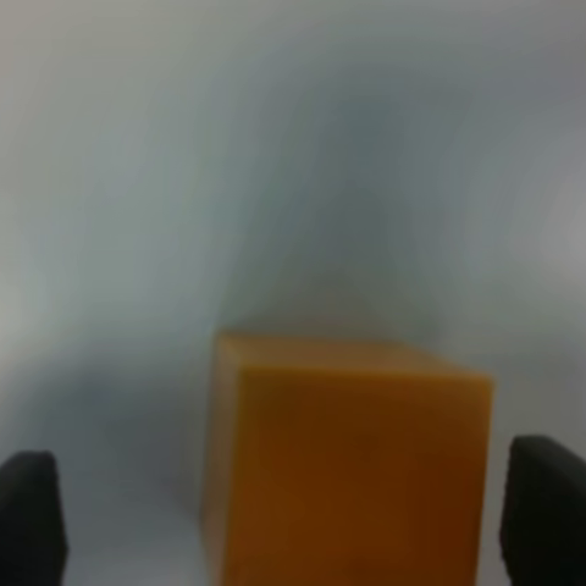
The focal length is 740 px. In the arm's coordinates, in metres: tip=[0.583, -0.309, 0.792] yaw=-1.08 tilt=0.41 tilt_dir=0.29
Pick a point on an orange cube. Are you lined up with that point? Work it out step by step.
Orange cube: pixel (346, 464)
Going straight down, the gripper lands at: (265, 479)
Offset right in the picture ≈ 0.011 m
Offset up in the picture ≈ 0.004 m
Picture right, in the arm's axes = (cos(yaw), sin(yaw)) = (cos(-1.08), sin(-1.08)) = (0.471, -0.882)
Picture up, in the arm's axes = (-sin(yaw), cos(yaw)) = (0.882, 0.471)
Move = offset right × picture right + offset up × picture up = 0.011 × (0.471, -0.882) + 0.004 × (0.882, 0.471) = (0.009, -0.008) m
New position = tip + move = (0.583, -0.309) + (0.009, -0.008) = (0.592, -0.317) m
Length of the move = √(0.009² + (-0.008)²) = 0.012 m
Lined up (within 0.02 m)? 0.012 < 0.02, so yes
